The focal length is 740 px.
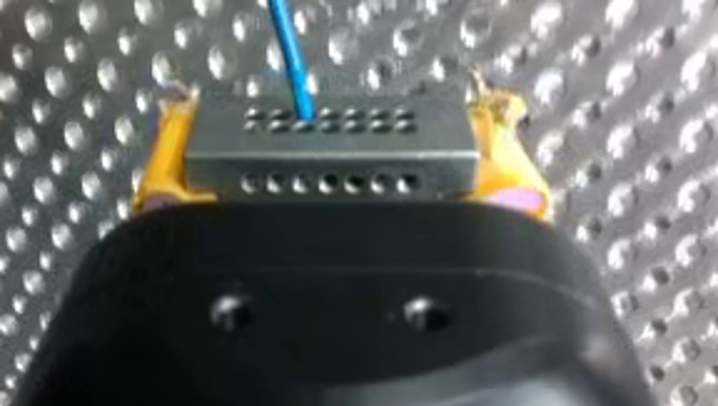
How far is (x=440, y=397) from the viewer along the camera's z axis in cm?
7.0

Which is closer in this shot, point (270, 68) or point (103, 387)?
point (103, 387)

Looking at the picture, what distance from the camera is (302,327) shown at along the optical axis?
0.247 feet

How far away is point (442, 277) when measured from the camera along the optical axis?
83 mm

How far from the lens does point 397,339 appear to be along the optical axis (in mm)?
74

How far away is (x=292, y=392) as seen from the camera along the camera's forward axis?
0.069 meters

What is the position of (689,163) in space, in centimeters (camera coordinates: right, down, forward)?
(10.0, -1.2, 23.6)

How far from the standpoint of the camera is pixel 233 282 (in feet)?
0.267

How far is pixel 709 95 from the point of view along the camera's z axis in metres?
0.226

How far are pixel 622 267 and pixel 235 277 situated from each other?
201 millimetres

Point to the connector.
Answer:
(325, 148)

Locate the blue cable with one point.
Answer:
(282, 13)

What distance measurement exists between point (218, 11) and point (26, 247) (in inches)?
5.05

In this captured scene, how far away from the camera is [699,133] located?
23.1cm

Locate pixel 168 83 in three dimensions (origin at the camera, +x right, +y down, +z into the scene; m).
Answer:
(-0.064, -0.040, 0.247)

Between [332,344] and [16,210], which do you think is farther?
[16,210]

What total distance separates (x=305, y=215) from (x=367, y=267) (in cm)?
1.3

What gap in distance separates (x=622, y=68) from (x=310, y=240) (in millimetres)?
166
